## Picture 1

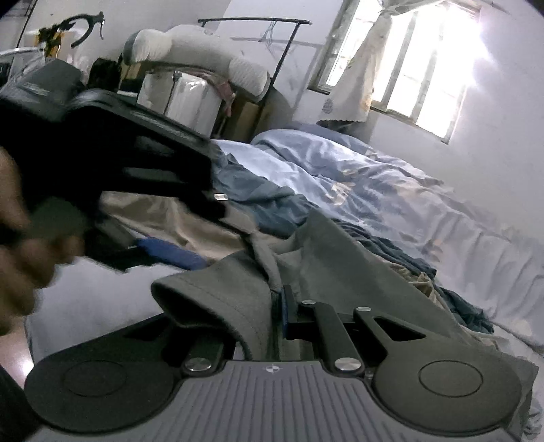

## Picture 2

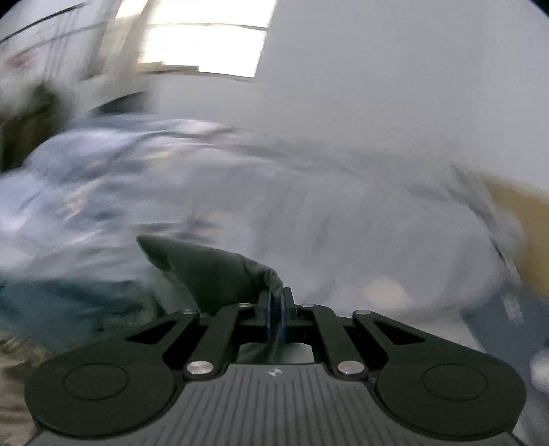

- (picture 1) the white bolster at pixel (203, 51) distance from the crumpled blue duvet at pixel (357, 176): 94.0 centimeters
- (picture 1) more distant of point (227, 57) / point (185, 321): point (227, 57)
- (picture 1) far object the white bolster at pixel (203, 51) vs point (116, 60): point (116, 60)
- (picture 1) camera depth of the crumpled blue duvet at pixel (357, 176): 91.1 centimeters
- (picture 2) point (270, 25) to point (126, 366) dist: 121.4 centimeters
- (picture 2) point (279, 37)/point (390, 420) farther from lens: point (279, 37)
